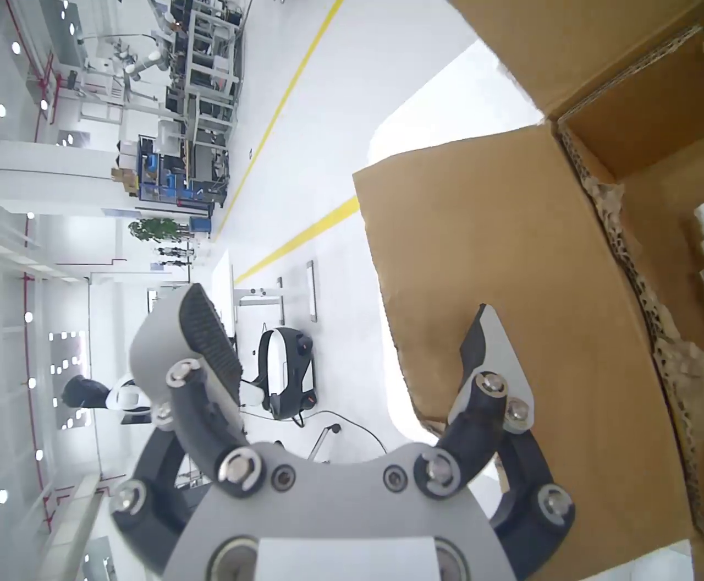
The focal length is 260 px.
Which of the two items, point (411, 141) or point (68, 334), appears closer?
point (411, 141)

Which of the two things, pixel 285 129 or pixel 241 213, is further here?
pixel 241 213

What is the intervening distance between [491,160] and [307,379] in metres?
2.06

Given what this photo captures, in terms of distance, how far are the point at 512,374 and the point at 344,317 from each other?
1.61m

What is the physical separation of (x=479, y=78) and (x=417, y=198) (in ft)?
1.08

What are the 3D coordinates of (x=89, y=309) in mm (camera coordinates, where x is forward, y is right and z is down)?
(5459, -5569, 374)

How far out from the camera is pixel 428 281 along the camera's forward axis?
0.14 metres

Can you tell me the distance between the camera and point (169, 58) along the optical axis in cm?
330.9

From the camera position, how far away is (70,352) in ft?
17.30

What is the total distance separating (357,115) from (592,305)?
173.3 centimetres

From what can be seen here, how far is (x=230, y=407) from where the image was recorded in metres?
0.08

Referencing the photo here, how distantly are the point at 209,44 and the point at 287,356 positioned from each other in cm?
447.4

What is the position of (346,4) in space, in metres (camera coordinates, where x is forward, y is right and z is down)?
(1.543, 0.021, -1.834)

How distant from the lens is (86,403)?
1.40 m

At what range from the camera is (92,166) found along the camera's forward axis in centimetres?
473.8

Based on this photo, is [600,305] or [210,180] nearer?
[600,305]

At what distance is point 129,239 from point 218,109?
3761mm

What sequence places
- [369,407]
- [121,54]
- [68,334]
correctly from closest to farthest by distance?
1. [369,407]
2. [121,54]
3. [68,334]

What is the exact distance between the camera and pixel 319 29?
1.82 m

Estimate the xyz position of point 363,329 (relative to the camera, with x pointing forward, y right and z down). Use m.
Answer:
(1.526, 0.120, 0.213)

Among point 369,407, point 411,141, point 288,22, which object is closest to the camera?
point 411,141

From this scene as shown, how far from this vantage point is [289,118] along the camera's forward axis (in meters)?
2.31

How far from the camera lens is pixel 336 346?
177.3cm
